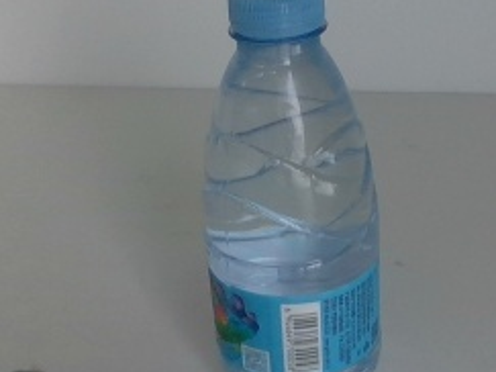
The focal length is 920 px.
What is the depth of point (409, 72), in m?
0.636
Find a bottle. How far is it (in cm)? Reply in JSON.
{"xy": [290, 217], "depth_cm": 31.8}
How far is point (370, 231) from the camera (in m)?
0.337
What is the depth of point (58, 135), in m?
0.613
